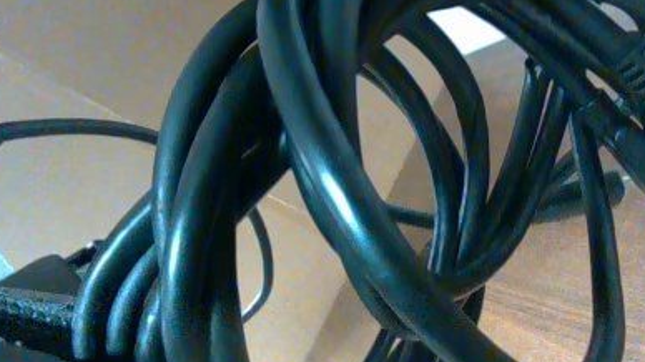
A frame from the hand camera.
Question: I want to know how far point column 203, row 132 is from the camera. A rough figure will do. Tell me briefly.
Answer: It's about 9 cm away.

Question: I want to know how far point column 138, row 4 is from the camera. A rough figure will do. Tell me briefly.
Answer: It's about 91 cm away.

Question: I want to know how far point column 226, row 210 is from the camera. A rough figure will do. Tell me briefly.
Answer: It's about 9 cm away.

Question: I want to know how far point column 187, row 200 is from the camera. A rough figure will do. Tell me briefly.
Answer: It's about 8 cm away.

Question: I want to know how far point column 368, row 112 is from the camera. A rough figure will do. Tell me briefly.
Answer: It's about 100 cm away.

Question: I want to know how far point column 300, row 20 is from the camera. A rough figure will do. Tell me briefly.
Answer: It's about 8 cm away.

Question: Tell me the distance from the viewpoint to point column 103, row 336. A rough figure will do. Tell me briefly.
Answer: Point column 103, row 336 sits about 10 cm away.

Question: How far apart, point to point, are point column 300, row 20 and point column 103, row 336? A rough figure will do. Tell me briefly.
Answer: Close to 7 cm.

